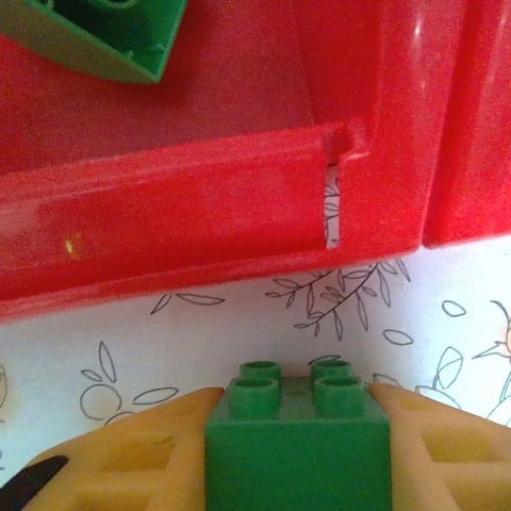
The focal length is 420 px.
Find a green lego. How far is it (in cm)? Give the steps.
Pixel: (300, 444)
Edges: (205, 435), (389, 435)
Apparent size = 389 − 205 = 184 px
Actual size ≈ 3.2 cm
Distance from the camera = focal length × actual size ÷ apparent size = 420 × 3.2 ÷ 184 = 7.3 cm
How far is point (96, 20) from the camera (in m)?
0.09
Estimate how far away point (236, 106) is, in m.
0.10
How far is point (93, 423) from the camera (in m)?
0.10
